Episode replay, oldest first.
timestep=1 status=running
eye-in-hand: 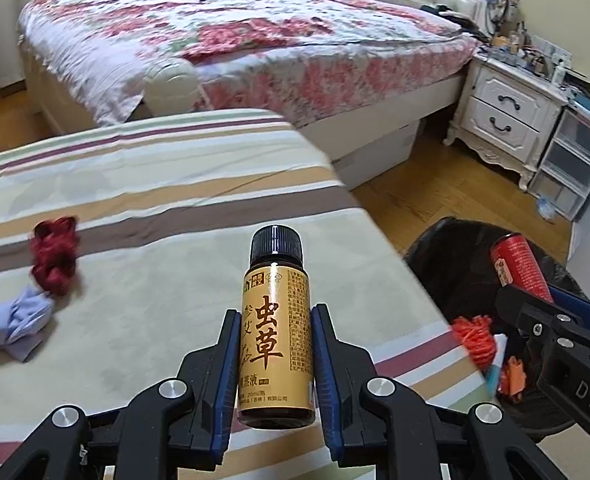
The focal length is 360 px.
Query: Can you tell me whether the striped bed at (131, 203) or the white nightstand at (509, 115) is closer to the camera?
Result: the striped bed
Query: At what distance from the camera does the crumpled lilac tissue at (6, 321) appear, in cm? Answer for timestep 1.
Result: 15cm
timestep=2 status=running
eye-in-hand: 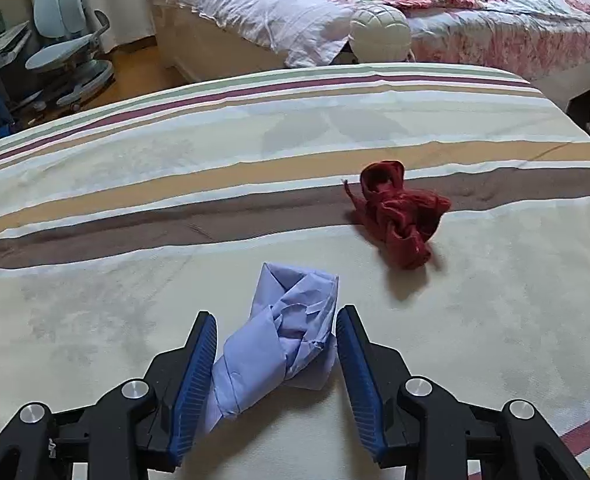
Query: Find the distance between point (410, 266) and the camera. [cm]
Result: 15cm
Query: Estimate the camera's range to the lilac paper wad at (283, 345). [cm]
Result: 11cm
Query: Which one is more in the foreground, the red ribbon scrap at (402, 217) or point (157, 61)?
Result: the red ribbon scrap at (402, 217)
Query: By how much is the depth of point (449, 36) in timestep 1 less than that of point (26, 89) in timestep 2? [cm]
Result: 57cm
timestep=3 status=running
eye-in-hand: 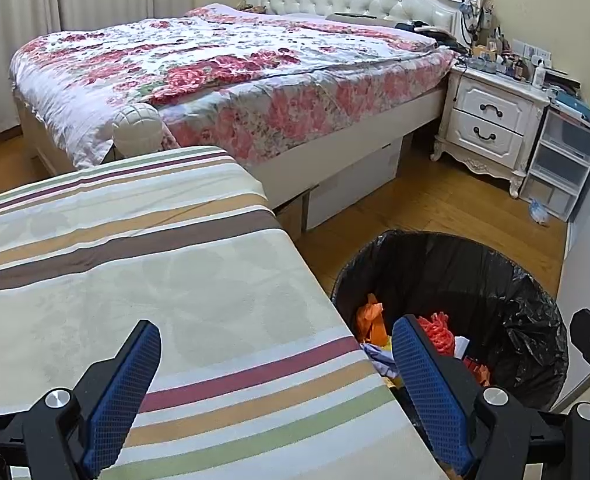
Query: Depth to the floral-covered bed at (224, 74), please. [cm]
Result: 73cm
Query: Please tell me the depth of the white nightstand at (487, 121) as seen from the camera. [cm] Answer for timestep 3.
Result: 154cm
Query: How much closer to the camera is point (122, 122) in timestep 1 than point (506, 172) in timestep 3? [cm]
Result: 109cm
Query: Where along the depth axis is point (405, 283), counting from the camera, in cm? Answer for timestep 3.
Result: 45cm
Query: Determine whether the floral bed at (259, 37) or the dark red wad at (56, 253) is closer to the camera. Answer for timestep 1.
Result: the dark red wad
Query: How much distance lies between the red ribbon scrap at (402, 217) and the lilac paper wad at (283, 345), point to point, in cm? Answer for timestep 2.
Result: 8cm
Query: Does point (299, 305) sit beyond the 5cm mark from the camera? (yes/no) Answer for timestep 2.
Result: yes
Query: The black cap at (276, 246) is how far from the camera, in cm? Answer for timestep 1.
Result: 13cm
